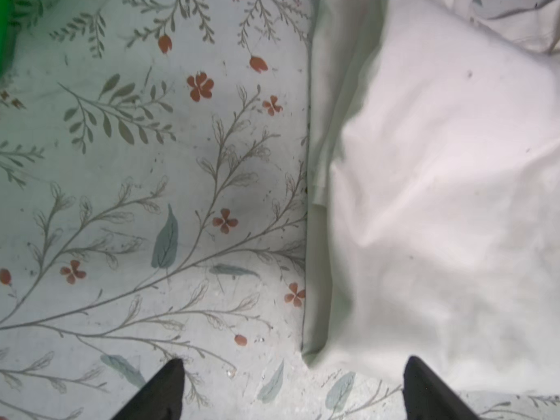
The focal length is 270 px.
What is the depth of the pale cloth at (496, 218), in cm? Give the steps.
Real size: about 24.5 cm
Edges: (491, 390), (502, 18)
Size in pixels = sqrt((502 - 491)^2 + (390 - 18)^2) = 372 px
Depth = focal length * real size / size in pixels = 270 * 24.5 / 372 = 17.8 cm
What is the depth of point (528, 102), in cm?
14.2
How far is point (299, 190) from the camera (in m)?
0.178
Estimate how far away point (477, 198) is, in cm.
16.8
